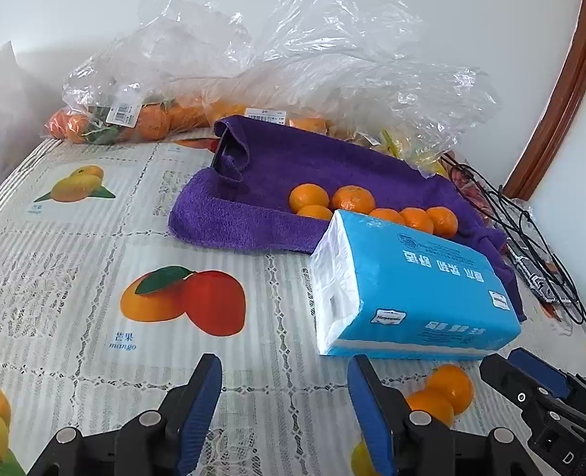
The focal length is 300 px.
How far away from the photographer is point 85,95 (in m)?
0.25

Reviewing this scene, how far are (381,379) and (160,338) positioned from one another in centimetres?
14.3

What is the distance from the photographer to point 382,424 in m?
0.07

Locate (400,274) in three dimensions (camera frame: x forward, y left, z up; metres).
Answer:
(0.163, -0.062, -0.020)

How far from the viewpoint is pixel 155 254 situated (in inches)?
7.85

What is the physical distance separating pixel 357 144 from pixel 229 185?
21.6cm

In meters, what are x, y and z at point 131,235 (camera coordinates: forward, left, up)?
(0.207, 0.125, 0.006)

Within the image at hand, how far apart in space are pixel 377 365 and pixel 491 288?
108 millimetres

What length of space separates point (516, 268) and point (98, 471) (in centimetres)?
52.4

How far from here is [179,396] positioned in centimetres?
8.0

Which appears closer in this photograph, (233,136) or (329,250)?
(329,250)

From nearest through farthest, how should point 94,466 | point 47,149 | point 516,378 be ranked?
point 94,466 → point 516,378 → point 47,149

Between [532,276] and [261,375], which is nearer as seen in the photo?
[261,375]

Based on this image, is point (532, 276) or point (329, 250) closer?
point (329, 250)

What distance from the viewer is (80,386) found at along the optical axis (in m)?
0.11

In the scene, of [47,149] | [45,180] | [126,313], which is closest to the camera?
[126,313]

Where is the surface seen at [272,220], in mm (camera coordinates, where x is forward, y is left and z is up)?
(212, 15, 13)

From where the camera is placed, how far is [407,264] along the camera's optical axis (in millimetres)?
171

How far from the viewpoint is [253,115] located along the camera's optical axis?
0.38 m

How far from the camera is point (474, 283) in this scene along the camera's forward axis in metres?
0.18

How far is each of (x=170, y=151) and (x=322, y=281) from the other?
238mm

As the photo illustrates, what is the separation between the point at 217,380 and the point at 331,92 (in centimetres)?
36.6

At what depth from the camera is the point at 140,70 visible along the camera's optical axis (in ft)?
0.83
